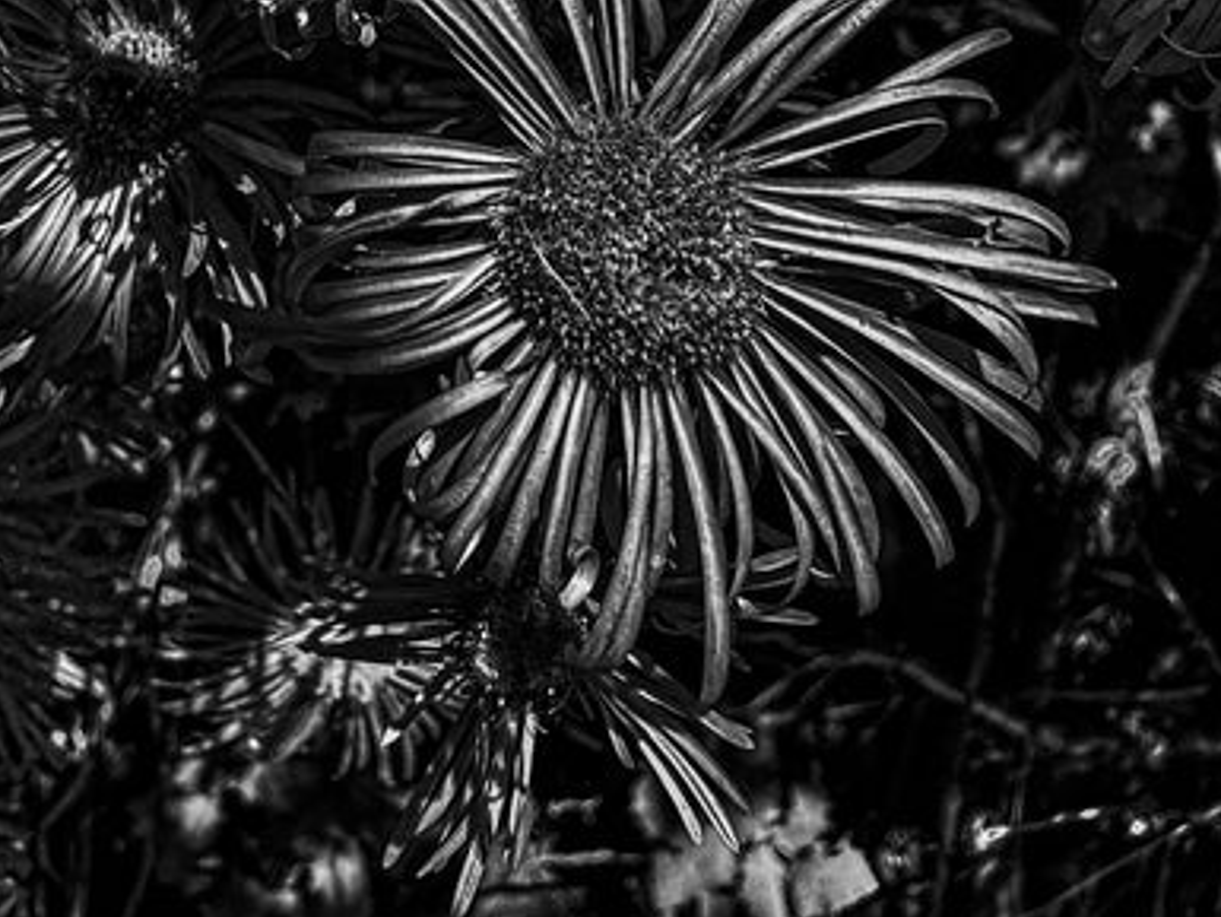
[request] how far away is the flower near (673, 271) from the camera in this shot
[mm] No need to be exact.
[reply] 184 mm
